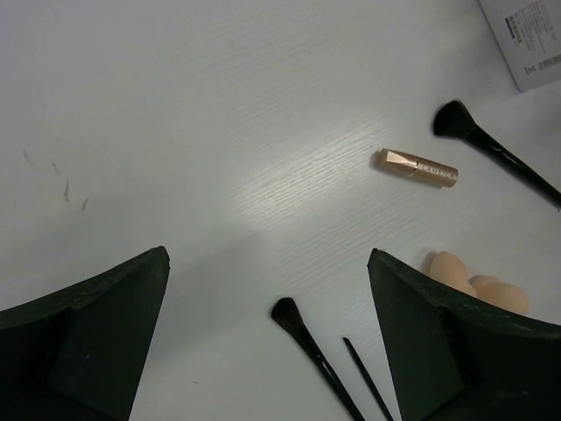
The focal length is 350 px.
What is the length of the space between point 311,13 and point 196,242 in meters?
0.237

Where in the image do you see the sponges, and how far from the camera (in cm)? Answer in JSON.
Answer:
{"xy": [451, 270], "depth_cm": 33.2}

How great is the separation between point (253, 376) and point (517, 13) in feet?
1.413

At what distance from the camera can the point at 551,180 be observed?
1.276ft

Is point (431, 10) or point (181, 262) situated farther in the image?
point (431, 10)

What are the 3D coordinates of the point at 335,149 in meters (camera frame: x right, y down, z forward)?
(0.053, -0.058, 0.335)

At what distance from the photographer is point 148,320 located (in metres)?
0.129

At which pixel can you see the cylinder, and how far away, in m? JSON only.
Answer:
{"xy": [419, 166], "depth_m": 0.335}

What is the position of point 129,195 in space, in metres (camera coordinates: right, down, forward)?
(-0.127, -0.012, 0.297)

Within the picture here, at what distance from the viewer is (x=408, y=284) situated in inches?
4.08

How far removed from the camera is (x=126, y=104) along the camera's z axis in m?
0.296

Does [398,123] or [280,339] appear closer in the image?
[280,339]

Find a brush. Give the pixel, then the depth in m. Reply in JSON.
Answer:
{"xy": [312, 351], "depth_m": 0.325}

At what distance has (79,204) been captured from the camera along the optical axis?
28.9 centimetres

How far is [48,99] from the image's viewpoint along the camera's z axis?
0.284 m

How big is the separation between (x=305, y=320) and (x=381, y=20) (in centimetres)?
30.2

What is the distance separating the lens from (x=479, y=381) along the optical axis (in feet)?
0.220

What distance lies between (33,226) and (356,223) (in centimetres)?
27.8

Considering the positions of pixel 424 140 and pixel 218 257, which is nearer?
pixel 218 257

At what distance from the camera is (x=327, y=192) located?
333 millimetres
